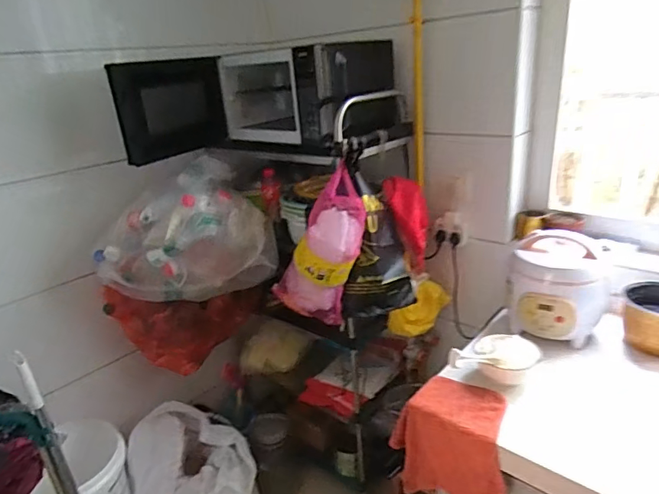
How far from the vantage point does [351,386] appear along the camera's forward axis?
144.6 centimetres

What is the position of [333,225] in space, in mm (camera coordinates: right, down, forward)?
(10, -49, 1074)

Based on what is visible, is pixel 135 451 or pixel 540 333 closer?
pixel 540 333

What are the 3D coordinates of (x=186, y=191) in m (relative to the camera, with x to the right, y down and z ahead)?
(-0.360, -0.140, 1.182)

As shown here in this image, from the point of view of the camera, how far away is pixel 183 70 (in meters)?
1.257

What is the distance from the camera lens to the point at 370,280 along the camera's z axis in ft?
3.915

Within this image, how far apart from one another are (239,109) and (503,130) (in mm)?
782

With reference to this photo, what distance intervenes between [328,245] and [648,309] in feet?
2.375

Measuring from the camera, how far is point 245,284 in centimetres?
130.4

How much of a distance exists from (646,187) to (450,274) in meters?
0.549

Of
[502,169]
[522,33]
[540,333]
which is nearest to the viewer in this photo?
[540,333]

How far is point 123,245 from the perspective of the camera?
1.153m

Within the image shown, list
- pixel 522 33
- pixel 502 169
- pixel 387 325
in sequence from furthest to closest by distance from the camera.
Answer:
pixel 387 325 > pixel 502 169 > pixel 522 33

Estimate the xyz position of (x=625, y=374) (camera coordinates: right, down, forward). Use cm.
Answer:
(63.8, 27.4, 101.5)

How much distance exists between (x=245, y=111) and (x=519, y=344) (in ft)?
3.420

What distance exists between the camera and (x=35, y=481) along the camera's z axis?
3.354 feet

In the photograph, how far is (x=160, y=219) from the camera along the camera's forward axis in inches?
45.36

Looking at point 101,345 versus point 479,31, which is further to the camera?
point 101,345

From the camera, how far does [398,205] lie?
4.116 ft

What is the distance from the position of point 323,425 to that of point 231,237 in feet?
2.775

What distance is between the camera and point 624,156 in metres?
1.209

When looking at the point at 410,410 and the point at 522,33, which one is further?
the point at 522,33

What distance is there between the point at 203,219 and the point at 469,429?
2.558 ft
